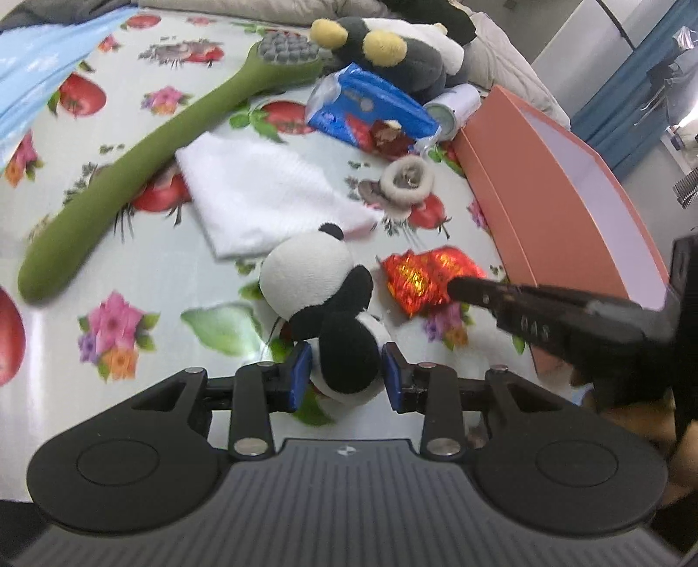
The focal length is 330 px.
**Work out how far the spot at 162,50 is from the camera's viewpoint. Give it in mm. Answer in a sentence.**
The camera is separated from the spot at 162,50 by 319 mm.

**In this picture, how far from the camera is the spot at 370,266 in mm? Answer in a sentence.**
The spot at 370,266 lies at roughly 272 mm from the camera.

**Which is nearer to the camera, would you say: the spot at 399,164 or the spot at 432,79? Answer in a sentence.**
From the camera's viewpoint, the closer of the spot at 399,164 and the spot at 432,79 is the spot at 399,164.

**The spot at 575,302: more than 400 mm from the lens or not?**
no

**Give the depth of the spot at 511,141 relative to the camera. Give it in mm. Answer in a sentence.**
In camera coordinates, the spot at 511,141 has a depth of 335 mm.

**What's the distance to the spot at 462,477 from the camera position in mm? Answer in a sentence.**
Measured from the camera, the spot at 462,477 is 50 mm away.

